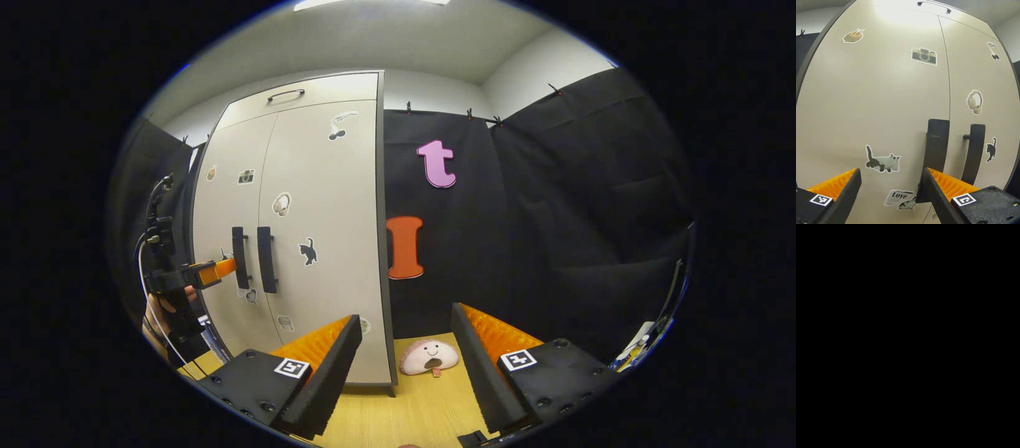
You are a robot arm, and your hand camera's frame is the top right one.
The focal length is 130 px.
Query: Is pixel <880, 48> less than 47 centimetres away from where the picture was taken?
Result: yes
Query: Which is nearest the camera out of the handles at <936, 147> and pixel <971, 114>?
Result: handles at <936, 147>
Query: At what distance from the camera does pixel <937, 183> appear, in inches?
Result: 4.2
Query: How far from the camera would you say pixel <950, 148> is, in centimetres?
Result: 19.6
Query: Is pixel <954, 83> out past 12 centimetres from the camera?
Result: yes
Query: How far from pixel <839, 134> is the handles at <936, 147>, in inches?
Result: 5.4
